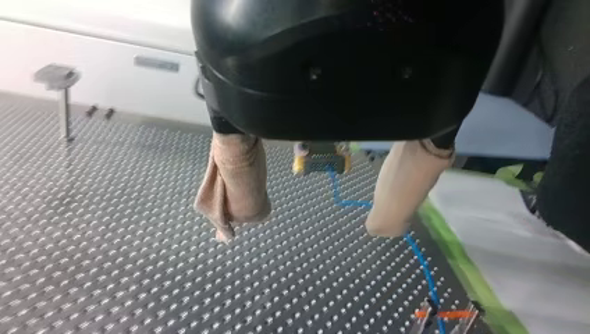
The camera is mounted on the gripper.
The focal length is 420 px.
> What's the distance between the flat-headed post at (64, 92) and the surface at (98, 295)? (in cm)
Roughly 33.4 centimeters in a straight line.
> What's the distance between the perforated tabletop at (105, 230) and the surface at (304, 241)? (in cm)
Roughly 23.3 centimeters in a straight line.
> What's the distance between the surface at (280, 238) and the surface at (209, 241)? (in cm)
Roughly 8.9 centimeters in a straight line.
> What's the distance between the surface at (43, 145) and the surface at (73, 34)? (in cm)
Roughly 63.5 centimeters in a straight line.
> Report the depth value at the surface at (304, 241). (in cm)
It's about 54.0 centimeters away.
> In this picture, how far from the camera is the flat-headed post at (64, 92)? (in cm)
58.7 centimeters.
